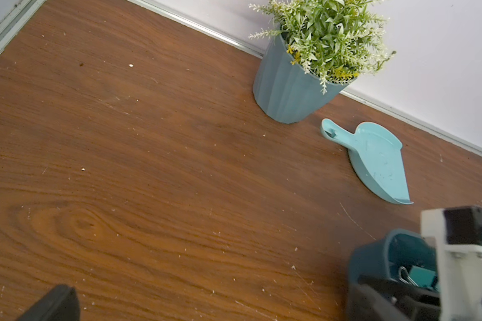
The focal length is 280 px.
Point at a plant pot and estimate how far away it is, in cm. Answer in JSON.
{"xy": [287, 90], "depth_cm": 42.0}
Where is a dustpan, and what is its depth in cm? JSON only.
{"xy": [373, 145], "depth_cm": 52.8}
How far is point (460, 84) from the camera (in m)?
0.563
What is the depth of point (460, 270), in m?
0.235
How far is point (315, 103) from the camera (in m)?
0.433
